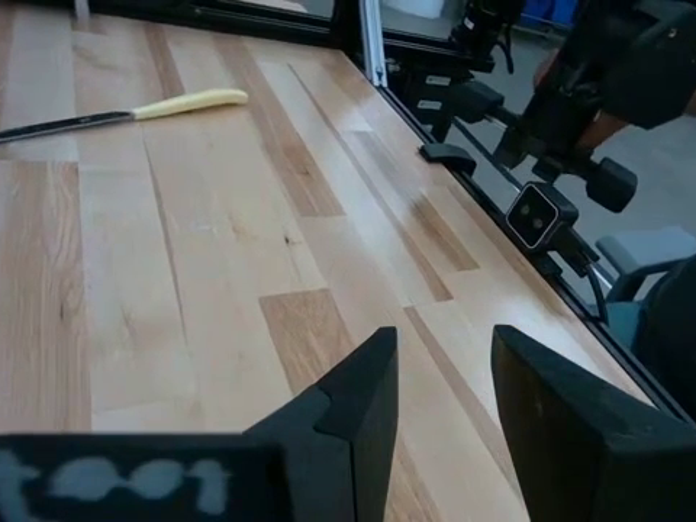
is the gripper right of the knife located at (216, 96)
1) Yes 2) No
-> 1
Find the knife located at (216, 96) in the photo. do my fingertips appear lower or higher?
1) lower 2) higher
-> 1
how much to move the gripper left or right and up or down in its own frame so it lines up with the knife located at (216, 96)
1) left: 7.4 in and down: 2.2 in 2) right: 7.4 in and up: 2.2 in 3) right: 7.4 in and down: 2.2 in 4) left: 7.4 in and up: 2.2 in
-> 4
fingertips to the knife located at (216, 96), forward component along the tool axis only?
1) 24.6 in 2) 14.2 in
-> 2
